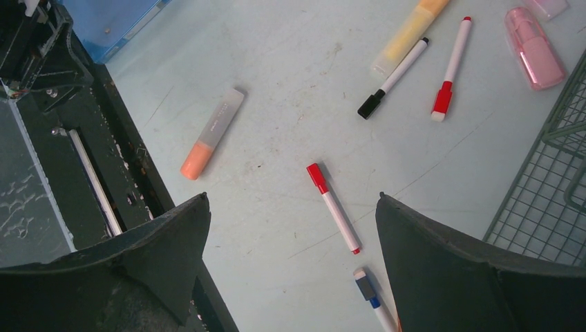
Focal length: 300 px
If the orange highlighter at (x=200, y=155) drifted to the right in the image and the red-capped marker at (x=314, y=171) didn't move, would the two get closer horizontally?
yes

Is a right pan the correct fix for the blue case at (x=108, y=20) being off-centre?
no

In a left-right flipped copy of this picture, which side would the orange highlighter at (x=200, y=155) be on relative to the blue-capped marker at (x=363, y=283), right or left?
right

